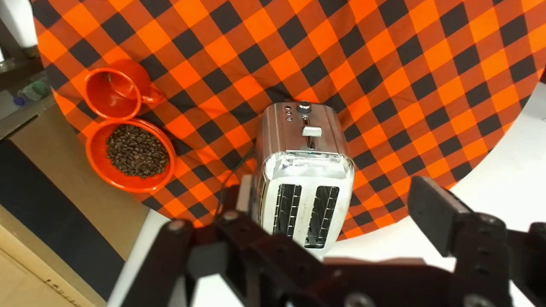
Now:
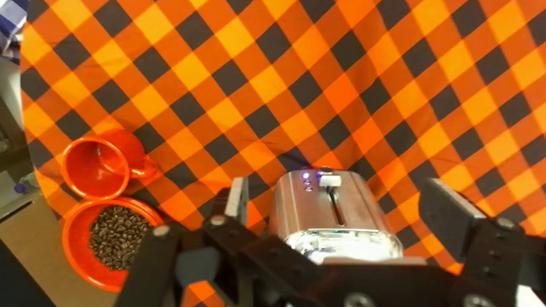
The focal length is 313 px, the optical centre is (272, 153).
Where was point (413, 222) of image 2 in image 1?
[372, 147]
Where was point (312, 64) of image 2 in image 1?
[300, 9]
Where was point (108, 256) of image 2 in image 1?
[123, 164]
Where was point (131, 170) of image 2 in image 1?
[142, 97]
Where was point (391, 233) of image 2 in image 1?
[349, 156]
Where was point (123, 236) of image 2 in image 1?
[136, 149]
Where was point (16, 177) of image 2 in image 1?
[14, 91]
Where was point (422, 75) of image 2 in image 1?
[393, 25]
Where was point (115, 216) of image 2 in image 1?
[127, 133]
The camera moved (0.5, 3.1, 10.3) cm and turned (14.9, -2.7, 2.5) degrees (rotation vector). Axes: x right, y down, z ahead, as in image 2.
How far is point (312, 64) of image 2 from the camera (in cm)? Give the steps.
In image 1: (300, 9)
Lens distortion: small
Without the rotation = (300, 9) rotated by (-14.9, 2.7, -2.5) degrees = (308, 97)
Shift in y = 97 - 64 = 33 px
Pixels from centre = 97 - 153 = -56 px
Depth = (focal length * move down - pixels from centre * move ahead) / shift = (313 * 3.1 - (-56) * 10.3) / 33 = (970.3 - (-576.8)) / 33 = 1547.1 / 33 = 46.9 cm
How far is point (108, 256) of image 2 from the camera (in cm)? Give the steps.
In image 1: (123, 164)
Lens distortion: small
Without the rotation = (123, 164) rotated by (-14.9, 2.7, -2.5) degrees = (137, 254)
Shift in x = 137 - 108 = 29 px
Pixels from centre = 137 - 272 = -135 px
Depth = (focal length * move right - pixels from centre * move ahead) / shift = (313 * 0.5 - (-135) * 10.3) / 29 = (156.5 - (-1390.5)) / 29 = 1547 / 29 = 53.3 cm
